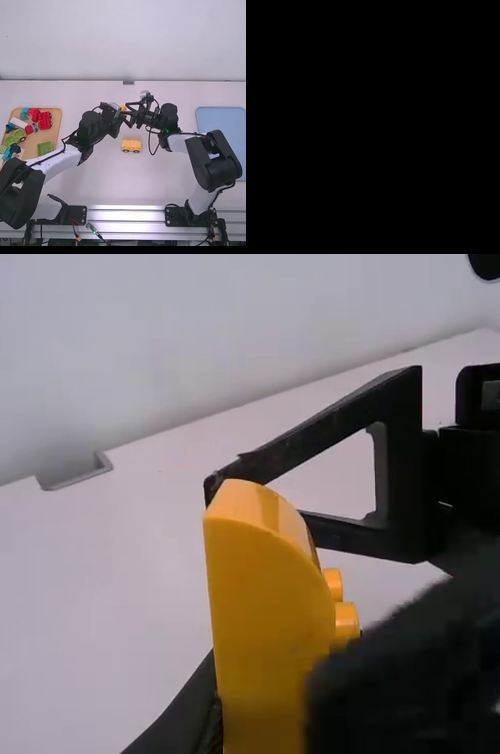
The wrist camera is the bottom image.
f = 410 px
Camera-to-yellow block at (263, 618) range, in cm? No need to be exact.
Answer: 6
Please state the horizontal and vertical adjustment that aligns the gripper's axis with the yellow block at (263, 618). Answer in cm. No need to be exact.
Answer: left by 0, up by 3
